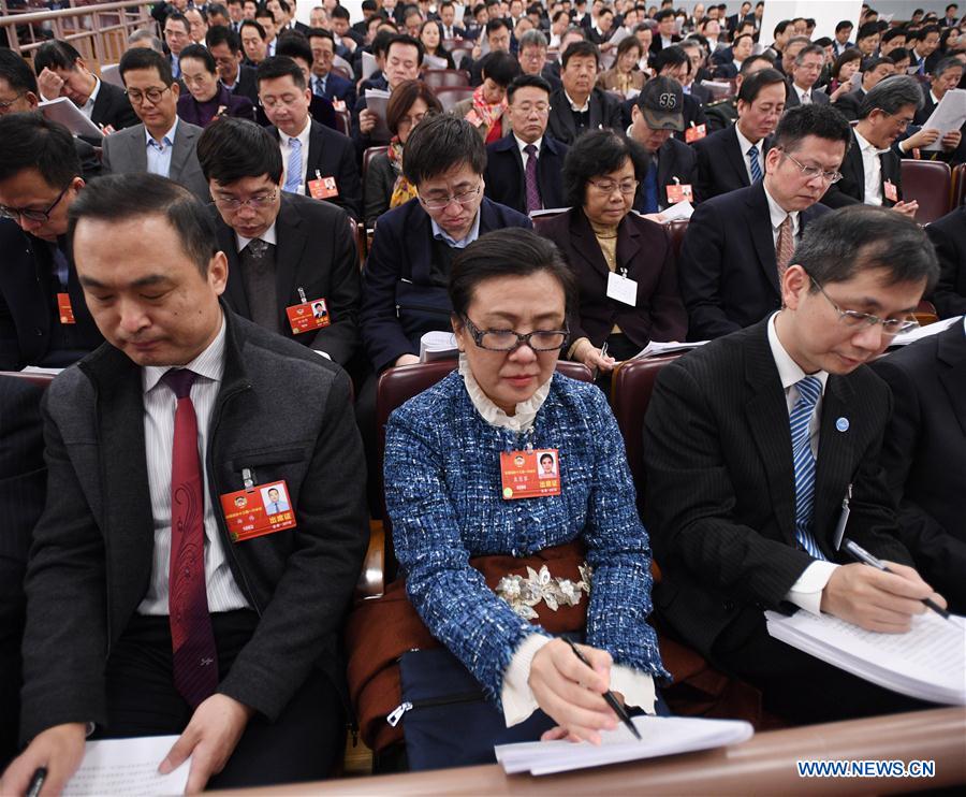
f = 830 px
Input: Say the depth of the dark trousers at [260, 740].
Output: Roughly 101 cm from the viewpoint.
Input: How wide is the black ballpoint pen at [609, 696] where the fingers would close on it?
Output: That'd be about 1 cm.
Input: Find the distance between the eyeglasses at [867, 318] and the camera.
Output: Its depth is about 110 cm.
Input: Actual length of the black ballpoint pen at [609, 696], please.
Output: I'd put the black ballpoint pen at [609, 696] at 13 cm.
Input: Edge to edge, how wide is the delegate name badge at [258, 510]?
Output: About 9 cm, judging by the image.
